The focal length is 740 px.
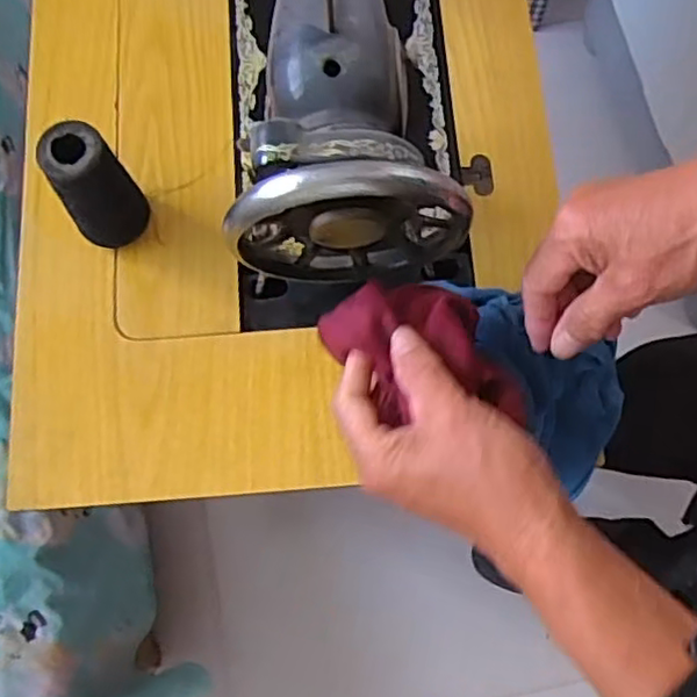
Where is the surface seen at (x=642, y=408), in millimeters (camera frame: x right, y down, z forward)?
(300, 61, 746)

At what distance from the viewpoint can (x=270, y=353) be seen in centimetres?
54.8

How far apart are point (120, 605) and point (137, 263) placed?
58.2 cm

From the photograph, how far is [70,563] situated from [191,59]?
58.4 centimetres

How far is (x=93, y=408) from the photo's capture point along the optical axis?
54.3 centimetres

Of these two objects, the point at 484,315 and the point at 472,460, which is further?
the point at 484,315

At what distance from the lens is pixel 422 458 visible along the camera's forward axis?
0.363 meters

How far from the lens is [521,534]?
0.340 m

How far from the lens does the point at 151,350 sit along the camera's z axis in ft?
1.802

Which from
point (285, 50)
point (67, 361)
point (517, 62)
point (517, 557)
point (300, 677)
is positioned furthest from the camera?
point (300, 677)

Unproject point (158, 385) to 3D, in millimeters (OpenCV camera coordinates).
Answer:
(-139, 27, 542)

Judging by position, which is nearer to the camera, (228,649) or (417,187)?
(417,187)

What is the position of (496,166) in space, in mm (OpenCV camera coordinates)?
(118, -145, 584)

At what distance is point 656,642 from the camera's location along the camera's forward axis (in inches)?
12.31

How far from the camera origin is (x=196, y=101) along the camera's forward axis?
607 millimetres

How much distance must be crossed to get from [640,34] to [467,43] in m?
0.740

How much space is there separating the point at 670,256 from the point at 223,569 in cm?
101.3

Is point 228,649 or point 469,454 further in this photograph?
point 228,649

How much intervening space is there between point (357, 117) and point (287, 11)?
0.258 ft

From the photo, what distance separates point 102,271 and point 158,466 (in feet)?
0.516

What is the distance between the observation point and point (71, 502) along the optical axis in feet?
1.719

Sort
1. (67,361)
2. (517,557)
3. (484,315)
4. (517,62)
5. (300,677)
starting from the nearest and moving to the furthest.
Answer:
(517,557)
(484,315)
(67,361)
(517,62)
(300,677)

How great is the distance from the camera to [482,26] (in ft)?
2.049
